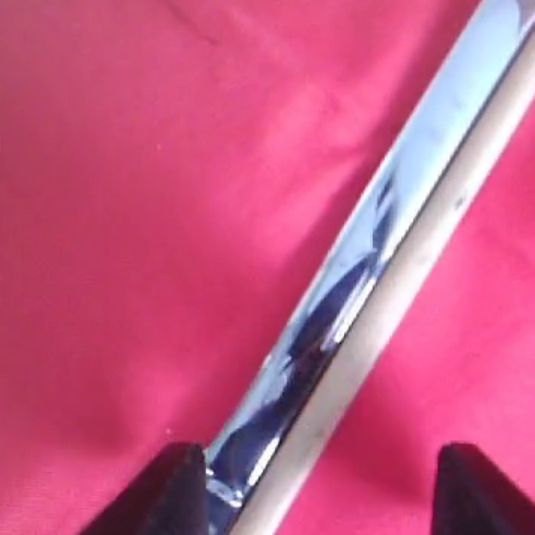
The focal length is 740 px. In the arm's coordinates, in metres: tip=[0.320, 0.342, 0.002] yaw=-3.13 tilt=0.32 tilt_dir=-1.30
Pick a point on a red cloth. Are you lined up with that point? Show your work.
Red cloth: at (107, 161)
Going straight down, the gripper lands at: (330, 473)
Gap right in the image ≈ -0.042 m
Gap up in the image ≈ 0.055 m
Image right, in the arm's axes = (cos(yaw), sin(yaw)) = (cos(-3.13), sin(-3.13)) = (-1.000, -0.012)
Image up, in the arm's axes = (-sin(yaw), cos(yaw)) = (0.012, -1.000)
Move = gap right × image right + gap up × image up = -0.042 × (-1.000, -0.012) + 0.055 × (0.012, -1.000) = (0.043, -0.054) m
New position = tip + move = (0.320, 0.342) + (0.043, -0.054) = (0.363, 0.288) m
Distance to move = √(0.043² + (-0.054)²) = 0.069 m
Lined up (within 0.02 m)? 0.069 ≥ 0.02, so no
